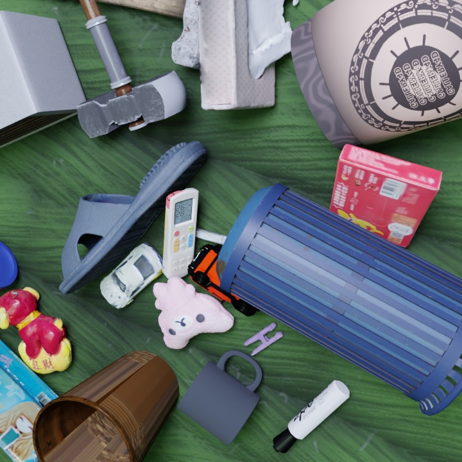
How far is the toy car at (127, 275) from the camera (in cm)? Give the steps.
Edges: (106, 300), (157, 252)
Real size ≈ 9.1 cm
Apparent size = √((157 − 106)² + (300 − 252)²) = 70 px
Focal length ≈ 590 px
Distance from the camera = focal length × real size ÷ apparent size = 590 × 9.1 ÷ 70 = 76.7 cm
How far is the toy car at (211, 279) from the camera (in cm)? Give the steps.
Edges: (207, 244), (248, 316)
Real size ≈ 9.8 cm
Apparent size = √((248 − 207)² + (316 − 244)²) = 83 px
Distance from the camera = focal length × real size ÷ apparent size = 590 × 9.8 ÷ 83 = 69.7 cm
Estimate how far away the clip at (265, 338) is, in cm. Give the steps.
Edges: (250, 354), (282, 332)
Real size ≈ 4.8 cm
Apparent size = √((282 − 250)² + (354 − 332)²) = 39 px
Distance from the camera = focal length × real size ÷ apparent size = 590 × 4.8 ÷ 39 = 72.6 cm
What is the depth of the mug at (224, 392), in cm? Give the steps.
Edges: (250, 356), (202, 427)
Real size ≈ 10.7 cm
Apparent size = √((250 − 202)² + (427 − 356)²) = 86 px
Distance from the camera = focal length × real size ÷ apparent size = 590 × 10.7 ÷ 86 = 73.4 cm
